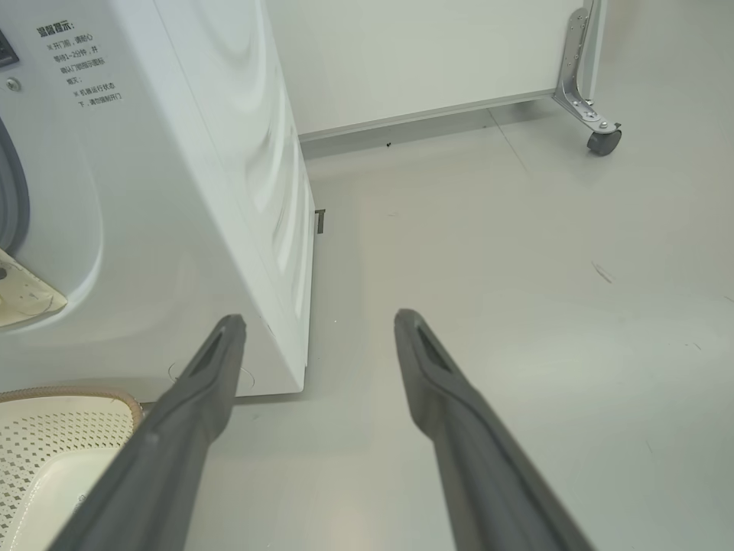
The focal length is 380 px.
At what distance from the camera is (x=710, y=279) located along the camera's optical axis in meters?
0.598

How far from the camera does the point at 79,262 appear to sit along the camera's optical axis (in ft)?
1.076

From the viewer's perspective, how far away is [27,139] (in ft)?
0.795

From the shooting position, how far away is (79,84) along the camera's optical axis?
0.203m

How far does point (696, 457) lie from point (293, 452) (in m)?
0.459

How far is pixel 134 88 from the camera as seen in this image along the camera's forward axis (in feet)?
0.685

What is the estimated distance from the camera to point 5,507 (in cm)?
43.4

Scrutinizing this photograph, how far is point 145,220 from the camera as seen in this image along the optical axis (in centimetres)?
27.8

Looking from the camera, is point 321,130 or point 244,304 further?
point 321,130

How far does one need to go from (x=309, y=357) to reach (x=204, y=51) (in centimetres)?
42.3

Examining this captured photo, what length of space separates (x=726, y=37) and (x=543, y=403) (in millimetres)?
1353

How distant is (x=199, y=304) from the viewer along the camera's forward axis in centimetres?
35.7

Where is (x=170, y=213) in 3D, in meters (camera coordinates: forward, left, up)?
(0.276, 0.153, 0.048)

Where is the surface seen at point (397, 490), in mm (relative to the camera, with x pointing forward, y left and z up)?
(439, -36, -249)

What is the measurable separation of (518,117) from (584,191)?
1.056 feet

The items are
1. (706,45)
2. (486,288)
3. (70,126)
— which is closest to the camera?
(70,126)

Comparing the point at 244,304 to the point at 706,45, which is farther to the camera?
the point at 706,45
